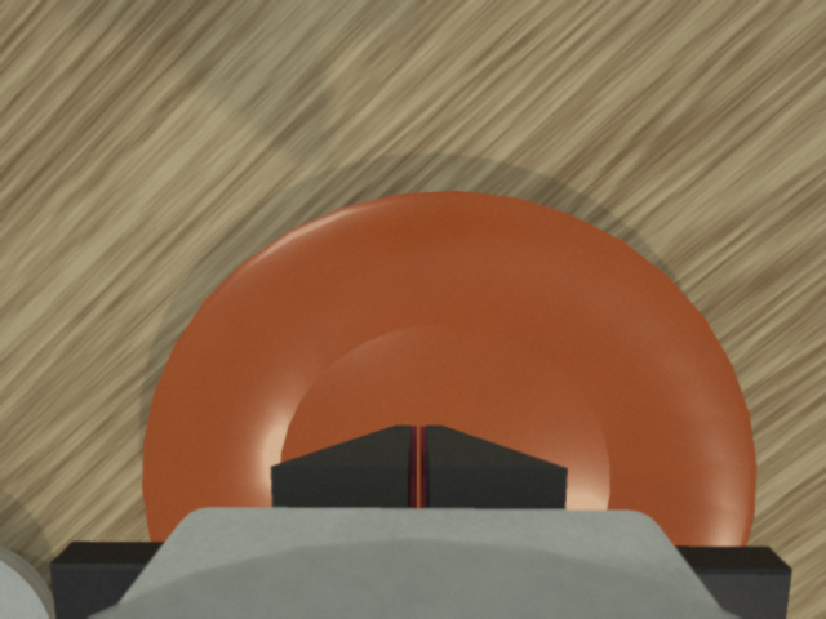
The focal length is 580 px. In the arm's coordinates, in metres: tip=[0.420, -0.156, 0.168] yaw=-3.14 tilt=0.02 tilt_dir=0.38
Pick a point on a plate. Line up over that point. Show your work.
Plate: pixel (458, 353)
Going straight down, the gripper lands at: (424, 350)
Error right in the picture ~ 0.013 m
Error up in the picture ~ -0.002 m
Picture right, in the arm's axes = (cos(yaw), sin(yaw)) = (cos(-3.14), sin(-3.14)) = (-1.000, -0.002)
Picture up, in the arm's axes = (-sin(yaw), cos(yaw)) = (0.002, -1.000)
Move = error right * picture right + error up * picture up = 0.013 * (-1.000, -0.002) + (-0.002) * (0.002, -1.000) = (-0.013, 0.002) m
Target = tip + move = (0.420, -0.156) + (-0.013, 0.002) = (0.407, -0.154) m
Distance to move = sqrt((-0.013)**2 + 0.002**2) = 0.013 m
Lined up already (within 0.02 m)? 0.013 < 0.02, so yes
